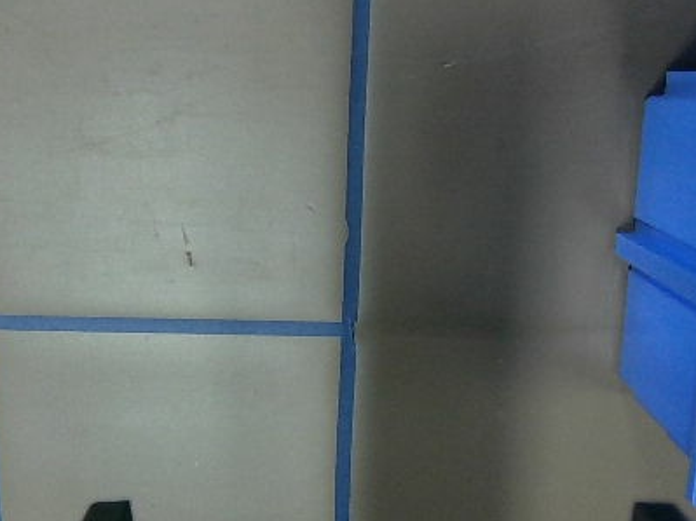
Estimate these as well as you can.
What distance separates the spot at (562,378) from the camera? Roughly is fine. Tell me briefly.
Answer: I'd estimate 52 cm.
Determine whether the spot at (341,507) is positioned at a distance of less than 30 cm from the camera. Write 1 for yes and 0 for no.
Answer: 0
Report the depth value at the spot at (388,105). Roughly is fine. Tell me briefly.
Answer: I'd estimate 48 cm.
